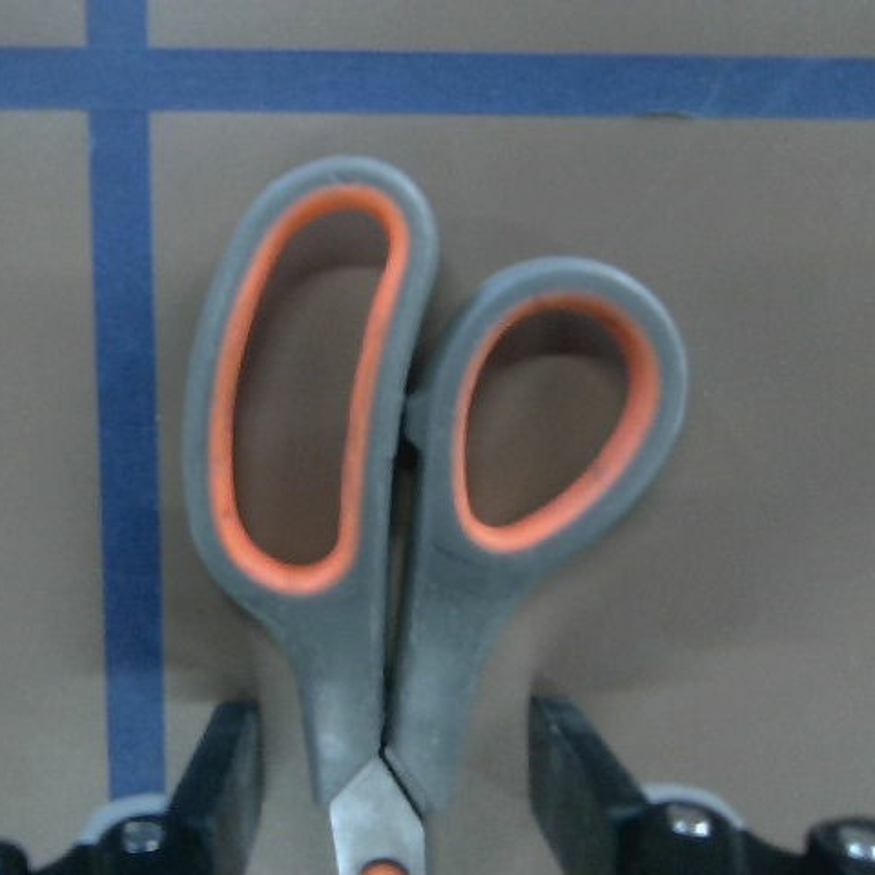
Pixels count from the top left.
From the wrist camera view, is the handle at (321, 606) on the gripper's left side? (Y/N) Y.
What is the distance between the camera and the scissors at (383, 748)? 6 in.
